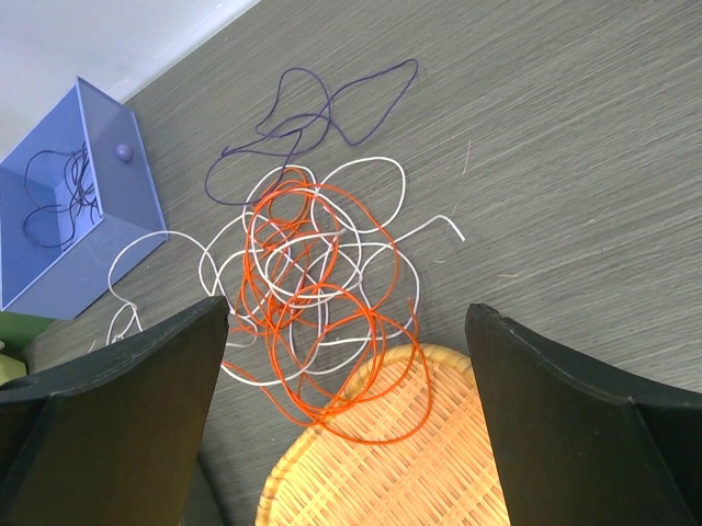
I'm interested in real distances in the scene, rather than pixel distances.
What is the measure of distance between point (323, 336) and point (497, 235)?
0.474 ft

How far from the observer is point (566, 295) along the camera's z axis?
0.847 ft

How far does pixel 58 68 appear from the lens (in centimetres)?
55.4

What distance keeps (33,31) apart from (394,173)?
1.608 feet

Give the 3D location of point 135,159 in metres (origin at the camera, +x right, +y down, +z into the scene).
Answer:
(-0.248, -0.118, 0.488)

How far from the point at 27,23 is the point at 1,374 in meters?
0.405

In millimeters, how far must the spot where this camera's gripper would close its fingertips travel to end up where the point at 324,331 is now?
175

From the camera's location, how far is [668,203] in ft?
0.808

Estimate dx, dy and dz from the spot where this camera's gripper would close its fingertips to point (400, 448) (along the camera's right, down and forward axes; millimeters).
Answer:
(33, 99, 119)

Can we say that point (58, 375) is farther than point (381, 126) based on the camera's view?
No

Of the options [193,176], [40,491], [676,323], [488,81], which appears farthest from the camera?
[193,176]

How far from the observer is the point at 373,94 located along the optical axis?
1.224ft

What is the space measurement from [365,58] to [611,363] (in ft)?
1.033

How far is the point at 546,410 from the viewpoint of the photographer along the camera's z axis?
0.291 ft

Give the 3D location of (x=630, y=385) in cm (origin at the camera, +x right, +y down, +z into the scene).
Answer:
(5.1, 2.2, 7.7)

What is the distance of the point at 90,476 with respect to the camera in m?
0.073

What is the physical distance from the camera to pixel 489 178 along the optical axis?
0.990 ft

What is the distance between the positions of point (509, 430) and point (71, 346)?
1.692 feet

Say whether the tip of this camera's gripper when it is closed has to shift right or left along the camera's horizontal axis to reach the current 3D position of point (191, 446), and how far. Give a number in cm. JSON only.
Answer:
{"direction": "left", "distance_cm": 4.2}

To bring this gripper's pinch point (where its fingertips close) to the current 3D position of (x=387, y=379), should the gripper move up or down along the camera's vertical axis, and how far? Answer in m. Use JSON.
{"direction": "down", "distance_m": 0.057}

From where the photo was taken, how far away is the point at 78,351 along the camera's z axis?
470mm

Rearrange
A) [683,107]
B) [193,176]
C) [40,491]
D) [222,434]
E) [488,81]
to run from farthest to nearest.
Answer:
[193,176] > [222,434] > [488,81] > [683,107] > [40,491]

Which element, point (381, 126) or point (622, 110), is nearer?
point (622, 110)

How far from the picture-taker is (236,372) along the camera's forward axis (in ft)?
1.179

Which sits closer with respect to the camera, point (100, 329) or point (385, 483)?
point (385, 483)

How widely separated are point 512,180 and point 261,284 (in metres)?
0.218

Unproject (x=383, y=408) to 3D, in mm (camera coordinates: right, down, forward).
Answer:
(20, 94, 276)
